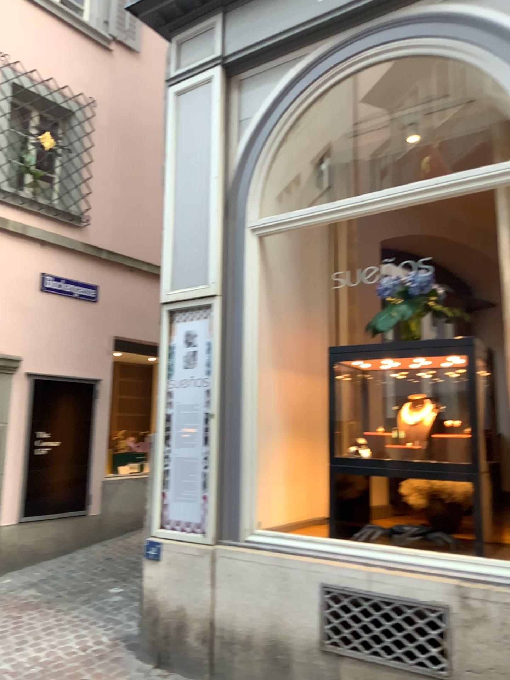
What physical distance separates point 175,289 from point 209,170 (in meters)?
0.90

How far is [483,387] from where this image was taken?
10.4ft

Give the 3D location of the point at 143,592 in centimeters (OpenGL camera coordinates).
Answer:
(-74, -173, -375)

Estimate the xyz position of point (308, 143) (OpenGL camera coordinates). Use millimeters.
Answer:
(387, 1351, -4016)

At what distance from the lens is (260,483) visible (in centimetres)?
369

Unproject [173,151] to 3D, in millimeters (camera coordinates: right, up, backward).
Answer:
(-608, 1354, -4203)

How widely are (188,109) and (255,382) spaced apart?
212 centimetres

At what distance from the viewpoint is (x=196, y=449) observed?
147 inches

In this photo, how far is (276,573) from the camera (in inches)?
127

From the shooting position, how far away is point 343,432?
165 inches

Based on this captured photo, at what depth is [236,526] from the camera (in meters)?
3.58

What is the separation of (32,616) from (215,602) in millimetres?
1796

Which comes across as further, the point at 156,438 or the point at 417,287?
the point at 156,438

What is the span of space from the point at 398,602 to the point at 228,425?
1.43 metres

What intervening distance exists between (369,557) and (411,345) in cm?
125

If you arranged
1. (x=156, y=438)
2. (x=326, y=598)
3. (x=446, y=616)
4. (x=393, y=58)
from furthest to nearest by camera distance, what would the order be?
(x=156, y=438), (x=393, y=58), (x=326, y=598), (x=446, y=616)

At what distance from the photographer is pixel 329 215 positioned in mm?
3543

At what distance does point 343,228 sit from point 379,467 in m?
2.02

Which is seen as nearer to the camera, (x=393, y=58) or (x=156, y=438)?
(x=393, y=58)

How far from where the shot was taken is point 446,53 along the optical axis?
3.23 m

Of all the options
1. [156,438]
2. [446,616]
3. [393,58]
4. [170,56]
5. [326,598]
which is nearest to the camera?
[446,616]

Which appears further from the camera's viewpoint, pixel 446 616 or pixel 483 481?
pixel 483 481

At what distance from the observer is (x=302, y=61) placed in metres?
3.80
